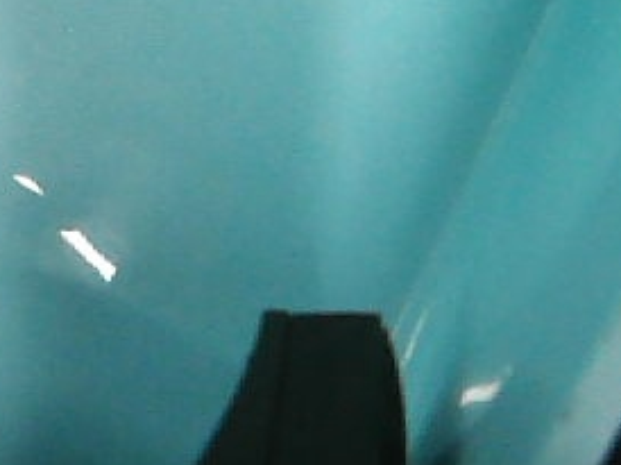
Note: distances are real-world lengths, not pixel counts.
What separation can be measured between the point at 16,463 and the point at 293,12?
9.8 cm

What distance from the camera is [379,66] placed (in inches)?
6.19

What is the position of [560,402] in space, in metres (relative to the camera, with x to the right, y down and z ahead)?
(0.017, 0.012, 0.078)

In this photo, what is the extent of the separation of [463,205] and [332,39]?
30 mm

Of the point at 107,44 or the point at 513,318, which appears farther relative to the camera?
the point at 107,44

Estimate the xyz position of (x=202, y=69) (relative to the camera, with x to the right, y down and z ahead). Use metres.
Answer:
(-0.016, -0.024, 0.163)

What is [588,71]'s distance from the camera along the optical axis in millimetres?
114

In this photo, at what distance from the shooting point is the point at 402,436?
0.317 ft

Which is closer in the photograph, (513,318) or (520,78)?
(513,318)

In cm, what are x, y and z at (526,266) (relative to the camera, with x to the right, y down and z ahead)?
(2.1, 0.3, 10.9)

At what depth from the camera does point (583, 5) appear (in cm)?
12.7

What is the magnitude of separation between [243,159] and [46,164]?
30mm

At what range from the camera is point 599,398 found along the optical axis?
0.247 ft

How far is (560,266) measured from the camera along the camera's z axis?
0.316 ft

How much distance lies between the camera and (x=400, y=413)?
0.097 metres

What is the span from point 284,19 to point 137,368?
0.219 feet

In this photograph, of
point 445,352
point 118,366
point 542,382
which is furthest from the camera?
point 118,366

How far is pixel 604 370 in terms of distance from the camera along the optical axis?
7.5 cm

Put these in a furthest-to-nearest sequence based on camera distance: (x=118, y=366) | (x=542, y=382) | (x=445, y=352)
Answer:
(x=118, y=366)
(x=445, y=352)
(x=542, y=382)

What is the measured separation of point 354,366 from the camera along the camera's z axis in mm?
99

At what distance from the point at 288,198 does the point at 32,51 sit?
43 millimetres

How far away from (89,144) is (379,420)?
9.3 cm
